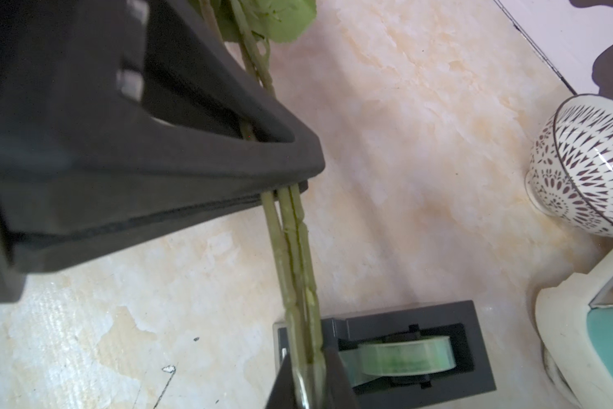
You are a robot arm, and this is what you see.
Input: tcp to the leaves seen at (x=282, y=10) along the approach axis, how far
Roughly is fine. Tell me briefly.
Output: Roughly 4 inches.
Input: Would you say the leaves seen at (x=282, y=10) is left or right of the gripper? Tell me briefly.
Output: left
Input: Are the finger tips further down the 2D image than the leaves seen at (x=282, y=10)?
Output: Yes.
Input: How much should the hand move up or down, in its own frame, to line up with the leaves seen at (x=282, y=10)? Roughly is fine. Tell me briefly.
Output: It's 4 inches up in the gripper's frame.
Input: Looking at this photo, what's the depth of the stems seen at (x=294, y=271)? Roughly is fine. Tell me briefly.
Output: Around 3 inches.
